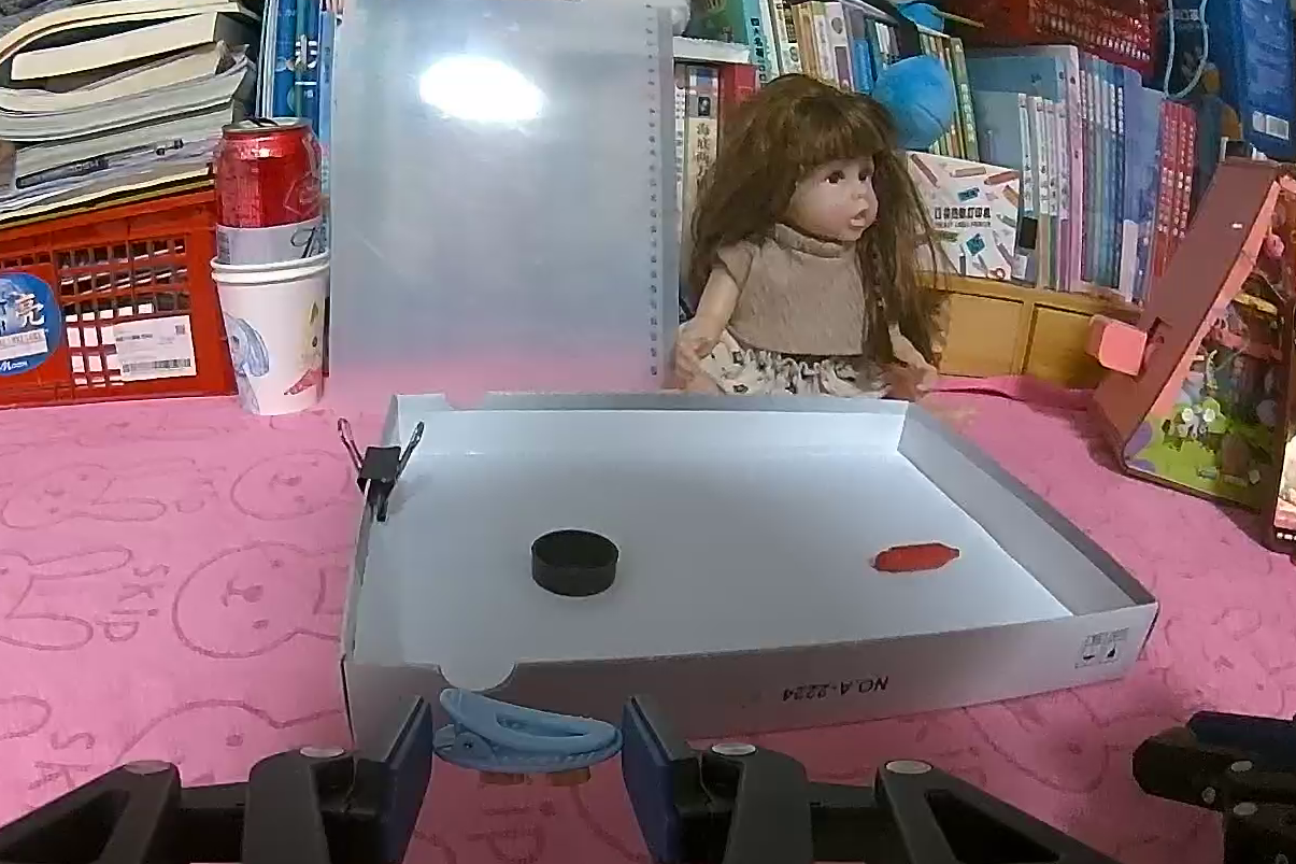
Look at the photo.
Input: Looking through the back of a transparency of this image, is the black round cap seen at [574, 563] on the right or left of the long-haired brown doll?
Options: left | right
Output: right
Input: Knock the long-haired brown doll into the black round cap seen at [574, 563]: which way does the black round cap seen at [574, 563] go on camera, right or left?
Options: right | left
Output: left
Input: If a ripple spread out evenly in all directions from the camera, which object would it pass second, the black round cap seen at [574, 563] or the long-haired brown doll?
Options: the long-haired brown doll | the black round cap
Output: the long-haired brown doll
